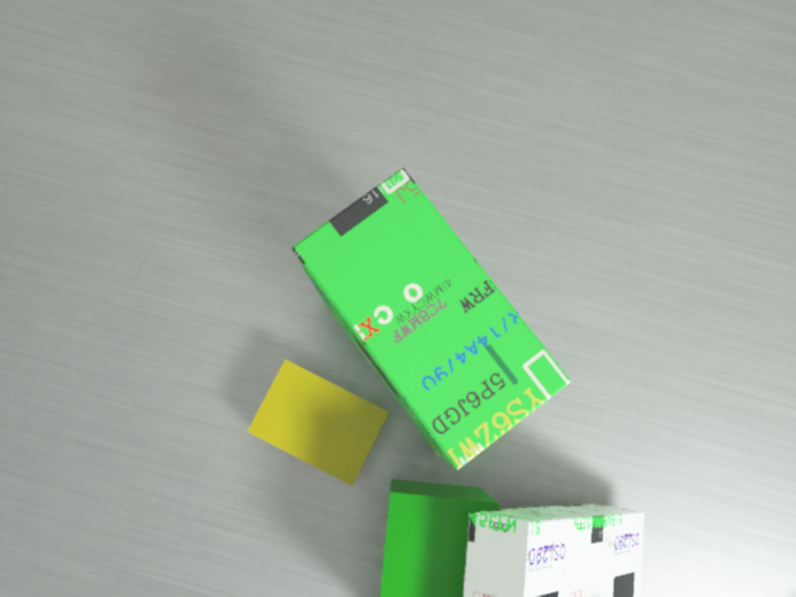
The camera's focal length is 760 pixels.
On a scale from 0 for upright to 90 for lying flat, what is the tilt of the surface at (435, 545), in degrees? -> 90
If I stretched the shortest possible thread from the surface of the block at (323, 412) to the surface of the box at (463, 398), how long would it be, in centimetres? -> 0.5
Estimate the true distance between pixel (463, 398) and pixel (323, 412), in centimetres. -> 9.1
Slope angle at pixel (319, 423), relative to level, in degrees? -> 0
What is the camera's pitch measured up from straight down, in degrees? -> 9
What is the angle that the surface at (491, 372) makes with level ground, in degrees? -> 0
